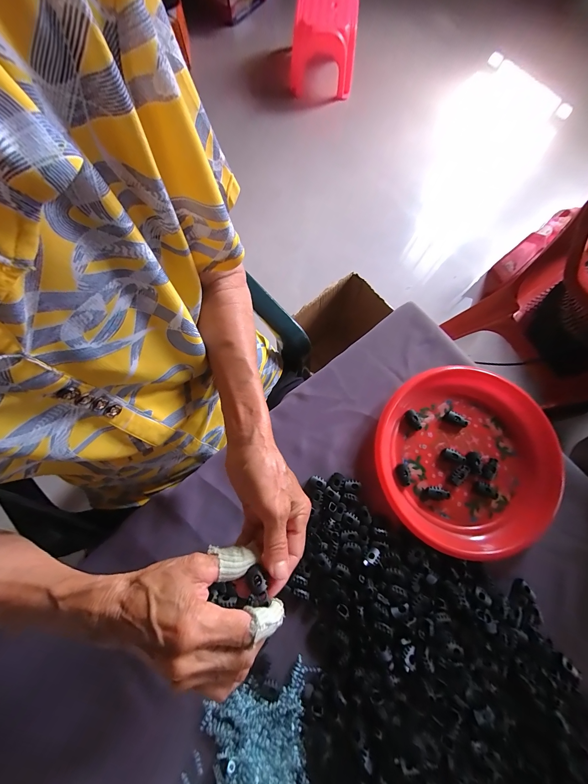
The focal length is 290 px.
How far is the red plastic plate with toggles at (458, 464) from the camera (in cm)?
36.7
